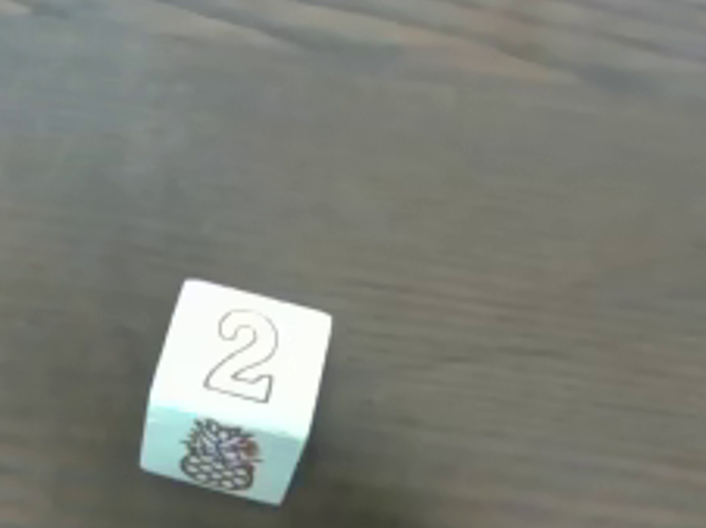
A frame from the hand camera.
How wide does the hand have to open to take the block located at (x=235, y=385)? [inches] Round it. roughly 1 in
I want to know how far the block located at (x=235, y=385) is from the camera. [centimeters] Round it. Roughly 19 cm.
